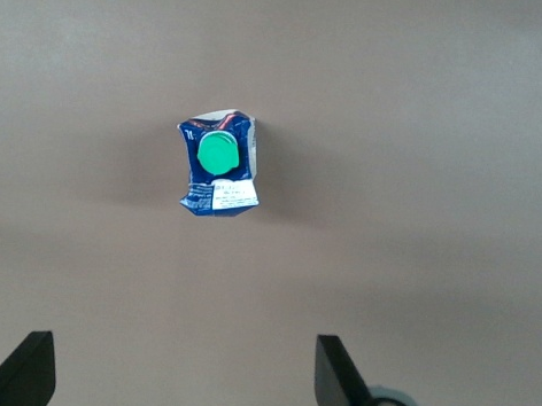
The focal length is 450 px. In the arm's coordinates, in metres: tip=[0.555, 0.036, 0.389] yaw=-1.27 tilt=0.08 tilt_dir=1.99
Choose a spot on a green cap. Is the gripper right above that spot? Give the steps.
Green cap: at (219, 148)
Spot straight below the gripper: (231, 193)
Offset right in the image: about -0.001 m
Offset up in the image: about 0.064 m
Image right, in the arm's axes = (cos(yaw), sin(yaw)) = (cos(-1.27), sin(-1.27)) = (0.296, -0.955)
Image up, in the arm's axes = (-sin(yaw), cos(yaw)) = (0.955, 0.296)
Move = offset right * image right + offset up * image up = -0.001 * (0.296, -0.955) + 0.064 * (0.955, 0.296) = (0.061, 0.020) m
New position = tip + move = (0.555, 0.036) + (0.061, 0.020) = (0.616, 0.056) m
Length of the move = sqrt(0.061^2 + 0.020^2) = 0.064 m
Lined up (within 0.02 m)? 0.064 >= 0.02, so no
